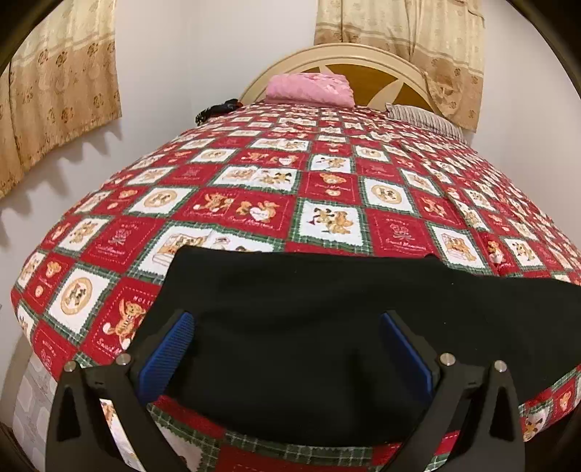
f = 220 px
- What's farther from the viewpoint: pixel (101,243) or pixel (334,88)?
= pixel (334,88)
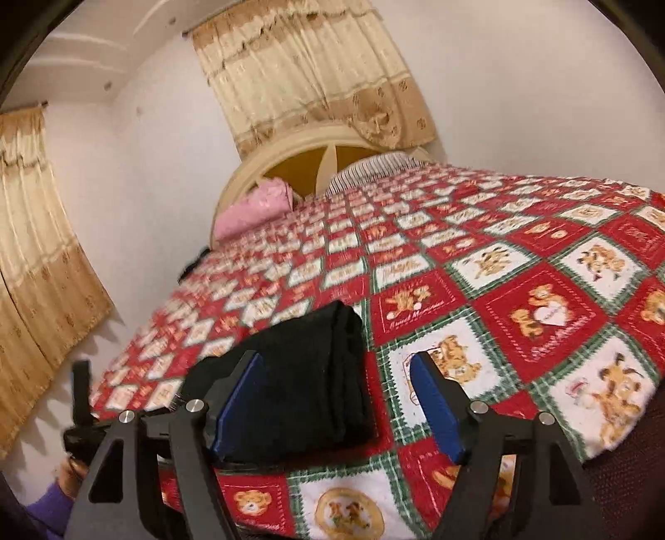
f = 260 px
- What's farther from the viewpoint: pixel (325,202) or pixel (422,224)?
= pixel (325,202)
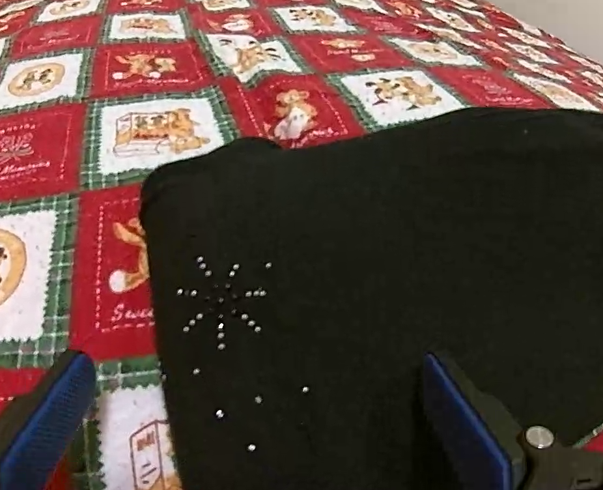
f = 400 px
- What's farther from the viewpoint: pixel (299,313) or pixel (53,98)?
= pixel (53,98)
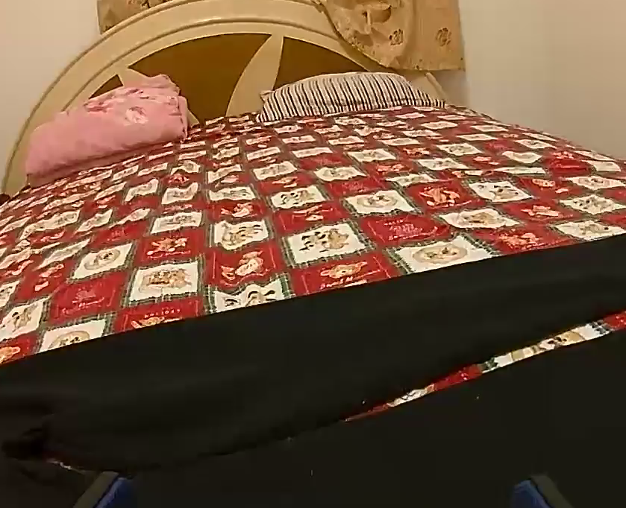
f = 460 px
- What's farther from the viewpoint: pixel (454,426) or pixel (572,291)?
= pixel (572,291)
